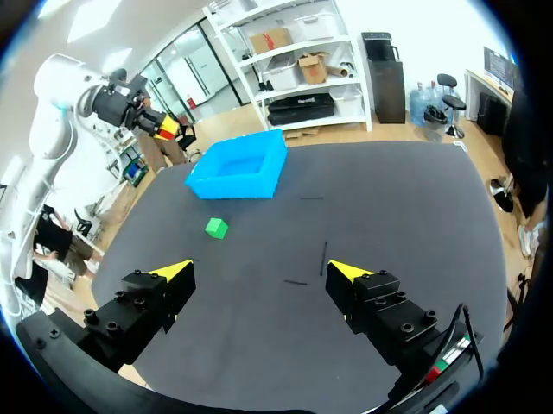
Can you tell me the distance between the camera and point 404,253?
207 millimetres

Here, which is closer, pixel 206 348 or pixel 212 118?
pixel 206 348

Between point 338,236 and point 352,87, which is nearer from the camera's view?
point 338,236

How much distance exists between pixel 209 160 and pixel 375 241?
0.456 meters

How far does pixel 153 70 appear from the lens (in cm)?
261.4

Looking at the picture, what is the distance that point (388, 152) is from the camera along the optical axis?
34.1 centimetres

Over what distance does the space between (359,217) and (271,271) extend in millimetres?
171

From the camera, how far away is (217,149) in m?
0.521

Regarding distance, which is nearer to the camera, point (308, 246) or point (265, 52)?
point (308, 246)

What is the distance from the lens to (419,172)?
273 mm

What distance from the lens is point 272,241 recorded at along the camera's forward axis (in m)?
0.317

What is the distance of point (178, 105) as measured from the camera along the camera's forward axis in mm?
3402

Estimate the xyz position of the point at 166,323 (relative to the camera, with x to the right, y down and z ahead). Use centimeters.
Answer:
(-4.8, 6.0, 6.4)

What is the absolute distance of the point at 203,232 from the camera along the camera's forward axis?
39.9 centimetres

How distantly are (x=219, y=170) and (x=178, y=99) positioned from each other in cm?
404.2

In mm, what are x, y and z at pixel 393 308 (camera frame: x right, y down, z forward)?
(52, 44, 51)

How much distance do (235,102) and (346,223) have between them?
3.888 m

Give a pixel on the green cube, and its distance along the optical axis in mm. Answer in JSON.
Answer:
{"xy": [216, 228], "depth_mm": 351}
